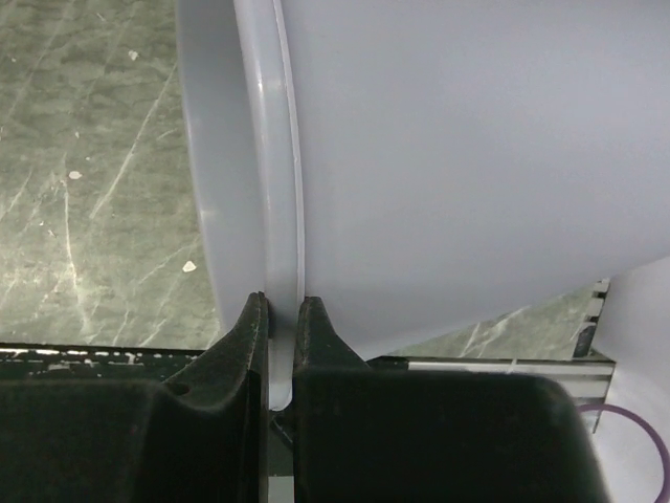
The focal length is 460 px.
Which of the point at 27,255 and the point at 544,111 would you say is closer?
the point at 544,111

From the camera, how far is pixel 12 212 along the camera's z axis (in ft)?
1.02

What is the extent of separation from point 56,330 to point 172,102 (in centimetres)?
19.8

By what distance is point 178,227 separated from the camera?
350 mm

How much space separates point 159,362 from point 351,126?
31.0 cm

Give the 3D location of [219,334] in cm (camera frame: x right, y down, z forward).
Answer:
(-9.9, 7.1, 38.4)

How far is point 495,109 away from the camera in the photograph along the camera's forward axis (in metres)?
0.15

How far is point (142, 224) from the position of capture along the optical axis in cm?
34.1

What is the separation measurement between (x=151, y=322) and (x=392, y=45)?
30.6 centimetres

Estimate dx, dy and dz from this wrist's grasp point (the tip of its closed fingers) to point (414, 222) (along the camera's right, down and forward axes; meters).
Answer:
(0.040, -0.027, 0.002)

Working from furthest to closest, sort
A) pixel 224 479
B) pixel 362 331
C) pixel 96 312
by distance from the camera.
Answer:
pixel 96 312, pixel 362 331, pixel 224 479

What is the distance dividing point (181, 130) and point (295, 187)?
238mm

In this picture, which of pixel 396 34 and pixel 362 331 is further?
pixel 362 331

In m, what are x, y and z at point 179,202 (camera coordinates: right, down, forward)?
(-0.121, -0.038, 0.346)

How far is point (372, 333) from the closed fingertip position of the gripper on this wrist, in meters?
0.04

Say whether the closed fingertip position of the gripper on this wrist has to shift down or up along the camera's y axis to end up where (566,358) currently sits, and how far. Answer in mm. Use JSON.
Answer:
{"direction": "down", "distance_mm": 103}

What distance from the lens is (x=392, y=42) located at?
13.5cm

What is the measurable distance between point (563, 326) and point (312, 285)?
17.77 inches

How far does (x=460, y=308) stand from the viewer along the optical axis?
178 mm

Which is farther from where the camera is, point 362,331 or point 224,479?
point 362,331

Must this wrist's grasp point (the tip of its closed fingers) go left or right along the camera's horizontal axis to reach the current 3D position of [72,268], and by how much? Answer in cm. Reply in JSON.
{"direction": "left", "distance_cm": 18.5}

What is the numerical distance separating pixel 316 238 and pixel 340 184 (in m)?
0.02

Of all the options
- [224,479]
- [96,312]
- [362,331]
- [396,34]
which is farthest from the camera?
[96,312]

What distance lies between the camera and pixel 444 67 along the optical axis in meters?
0.14

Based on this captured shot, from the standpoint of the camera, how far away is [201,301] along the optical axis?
1.219 ft

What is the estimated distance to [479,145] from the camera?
150 millimetres

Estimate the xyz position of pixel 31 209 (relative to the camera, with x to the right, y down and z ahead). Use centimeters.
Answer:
(-21.9, -3.1, 31.4)
